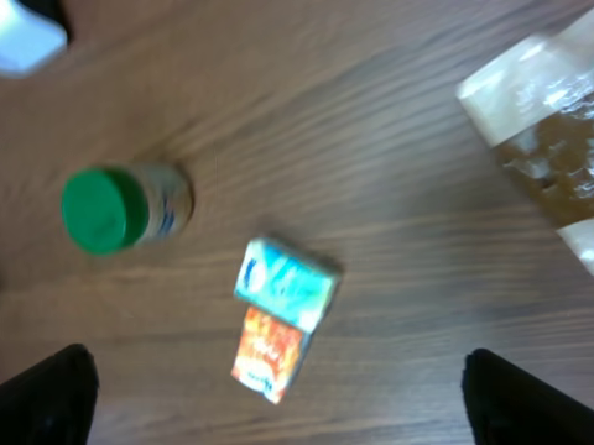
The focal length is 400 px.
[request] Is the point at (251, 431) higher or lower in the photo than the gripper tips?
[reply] lower
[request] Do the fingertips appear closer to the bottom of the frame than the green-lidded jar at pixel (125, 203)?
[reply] yes
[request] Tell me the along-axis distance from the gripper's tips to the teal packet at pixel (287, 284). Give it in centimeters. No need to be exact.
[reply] 19
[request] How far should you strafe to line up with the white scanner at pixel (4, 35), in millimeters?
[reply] 246 left
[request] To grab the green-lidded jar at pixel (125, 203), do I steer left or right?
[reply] left
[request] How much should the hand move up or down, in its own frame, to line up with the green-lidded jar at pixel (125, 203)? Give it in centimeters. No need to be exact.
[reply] 4 down
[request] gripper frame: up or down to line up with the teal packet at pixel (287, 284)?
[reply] down
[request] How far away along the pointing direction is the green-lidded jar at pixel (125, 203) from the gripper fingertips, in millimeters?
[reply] 192
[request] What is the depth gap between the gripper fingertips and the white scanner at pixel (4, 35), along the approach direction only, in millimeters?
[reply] 303
